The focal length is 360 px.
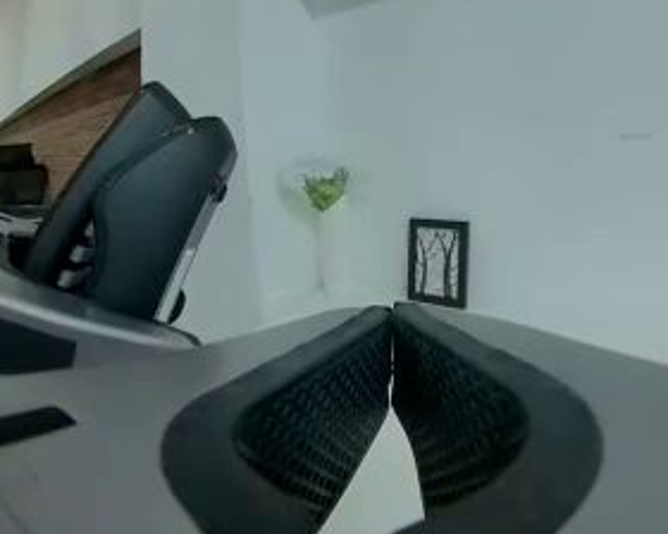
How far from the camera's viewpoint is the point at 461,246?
59.8cm

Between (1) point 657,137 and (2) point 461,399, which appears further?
(1) point 657,137

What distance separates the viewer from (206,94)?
0.607 metres

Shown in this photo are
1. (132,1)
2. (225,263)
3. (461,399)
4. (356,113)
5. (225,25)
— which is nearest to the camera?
(461,399)

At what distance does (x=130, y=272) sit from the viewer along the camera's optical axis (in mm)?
142

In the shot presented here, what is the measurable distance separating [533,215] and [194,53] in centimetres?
68.2

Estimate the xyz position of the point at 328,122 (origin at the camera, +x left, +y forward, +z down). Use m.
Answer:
(0.018, 0.683, -0.282)

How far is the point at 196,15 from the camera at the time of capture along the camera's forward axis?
568mm

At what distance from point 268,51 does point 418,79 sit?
277 mm

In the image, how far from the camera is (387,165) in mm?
637

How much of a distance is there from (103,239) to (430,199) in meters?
0.551

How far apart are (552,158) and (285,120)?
0.467 meters

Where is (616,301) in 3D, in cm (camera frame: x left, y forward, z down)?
(-43.1, 48.7, 8.7)

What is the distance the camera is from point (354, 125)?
25.54 inches

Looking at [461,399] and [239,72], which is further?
[239,72]

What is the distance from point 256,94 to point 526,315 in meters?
0.595

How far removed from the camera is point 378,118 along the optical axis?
61.4cm

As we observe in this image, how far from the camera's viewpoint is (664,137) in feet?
1.176

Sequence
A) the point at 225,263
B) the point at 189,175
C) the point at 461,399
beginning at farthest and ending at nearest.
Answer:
the point at 225,263 > the point at 189,175 > the point at 461,399

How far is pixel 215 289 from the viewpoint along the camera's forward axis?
2.501 ft

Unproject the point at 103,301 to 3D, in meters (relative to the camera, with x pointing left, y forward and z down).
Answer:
(0.087, 0.138, 0.018)

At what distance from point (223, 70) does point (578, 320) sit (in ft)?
2.422

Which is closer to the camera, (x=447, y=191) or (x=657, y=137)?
(x=657, y=137)
